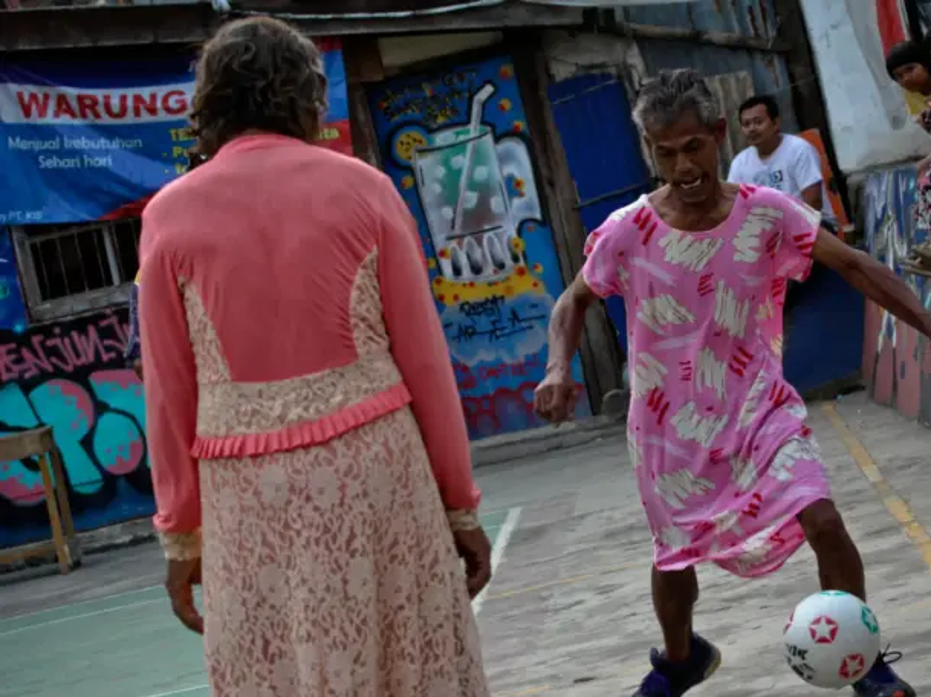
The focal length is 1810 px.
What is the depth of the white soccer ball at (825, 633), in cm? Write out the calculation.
Opposite edges: (831, 590), (831, 689)
True size ≈ 29.5 cm
Size in pixels = 689 - 590 = 99 px
Distance = focal length · true size / size in pixels = 1810 · 29.5 / 99 = 539.3 cm
